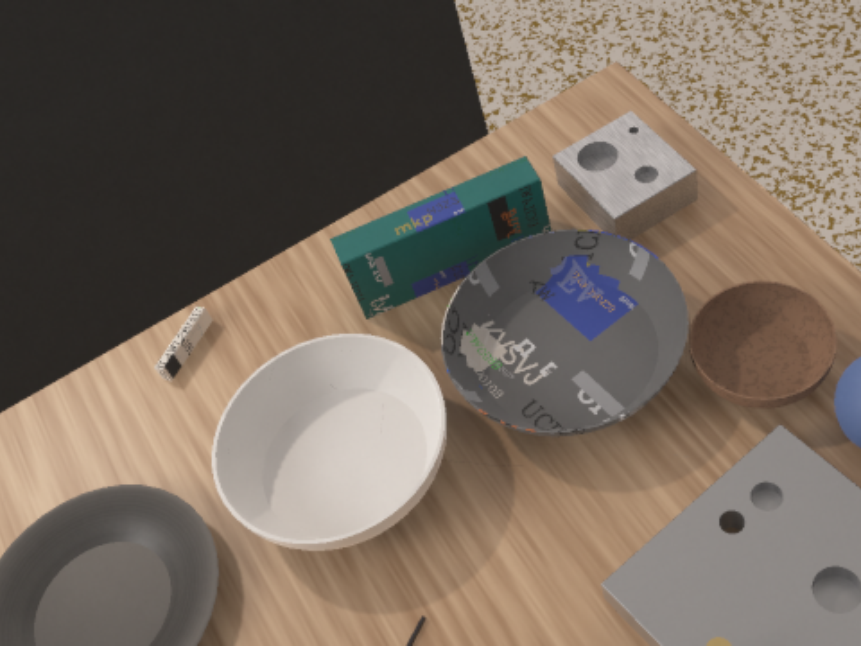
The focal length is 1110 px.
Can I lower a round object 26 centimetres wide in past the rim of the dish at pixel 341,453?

No

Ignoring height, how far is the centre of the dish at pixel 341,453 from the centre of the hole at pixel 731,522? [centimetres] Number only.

22

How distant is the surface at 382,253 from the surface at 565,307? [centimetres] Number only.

12

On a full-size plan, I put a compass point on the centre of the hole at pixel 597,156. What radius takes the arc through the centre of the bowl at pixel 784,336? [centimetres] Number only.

18

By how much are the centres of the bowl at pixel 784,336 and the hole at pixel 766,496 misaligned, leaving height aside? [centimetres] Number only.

9

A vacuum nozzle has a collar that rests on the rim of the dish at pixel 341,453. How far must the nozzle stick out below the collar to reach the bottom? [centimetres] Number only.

3

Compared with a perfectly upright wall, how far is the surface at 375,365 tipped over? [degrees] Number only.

30

